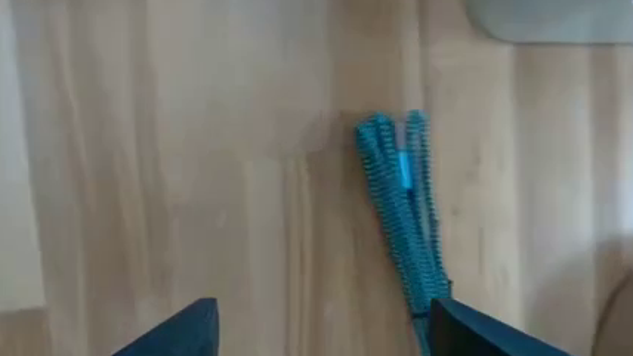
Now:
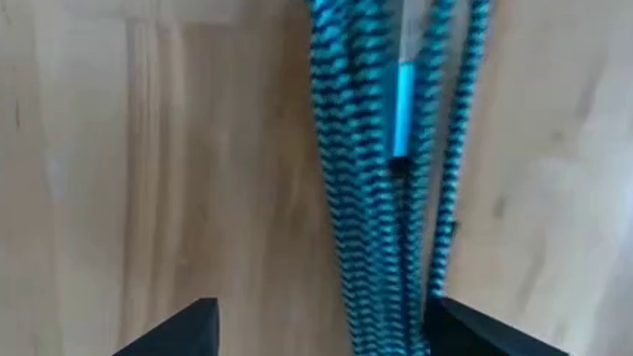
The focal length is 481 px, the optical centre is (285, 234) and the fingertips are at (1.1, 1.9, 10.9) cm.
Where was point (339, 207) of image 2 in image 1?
[388, 224]
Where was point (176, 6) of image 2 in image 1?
[303, 144]
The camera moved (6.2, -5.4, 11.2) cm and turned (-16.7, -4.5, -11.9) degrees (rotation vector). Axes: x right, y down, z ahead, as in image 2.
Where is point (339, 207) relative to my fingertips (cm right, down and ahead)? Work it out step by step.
Match in image 1: (388, 224)
Lens distortion: small
Without the rotation = (388, 224) rotated by (16.7, 4.5, 11.9) degrees = (449, 106)
Shift in x = 449 − 339 = 110 px
Pixels from centre = 449 − 285 = 164 px
Depth = (focal length × move right − pixels from centre × move ahead) / shift = (481 × 6.2 − 164 × 11.2) / 110 = (2982.2 − 1836.8) / 110 = 1145.4 / 110 = 10.4 cm
Right of the camera = (x − centre x) × depth / focal length = (339 − 285) × 10.4 / 481 = 1.2 cm
Down from the camera = (y − centre y) × depth / focal length = (207 − 234) × 10.4 / 481 = -0.6 cm
Offset = (right, down, depth) − fingertips = (1.2, -0.6, 10.4) − (1.1, 1.9, 10.9) = (0.1, -2.5, -0.5) cm
Would the fingertips close on that exact spot? no
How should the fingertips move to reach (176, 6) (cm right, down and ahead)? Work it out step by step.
Match in image 1: (303, 144)
Lens distortion: small
Without the rotation = (303, 144) rotated by (16.7, 4.5, 11.9) degrees = (381, -4)
Shift in x = 381 − 176 = 205 px
Pixels from centre = 381 − 285 = 96 px
Depth = (focal length × move right − pixels from centre × move ahead) / shift = (481 × 6.2 − 96 × 11.2) / 205 = (2982.2 − 1075.2) / 205 = 1907 / 205 = 9.3 cm
Right of the camera = (x − centre x) × depth / focal length = (176 − 285) × 9.3 / 481 = -2.1 cm
Down from the camera = (y − centre y) × depth / focal length = (6 − 234) × 9.3 / 481 = -4.4 cm
Offset = (right, down, depth) − fingertips = (-2.1, -4.4, 9.3) − (1.1, 1.9, 10.9) = (-3.2, -6.3, -1.6) cm
Would the fingertips close on that exact spot? no
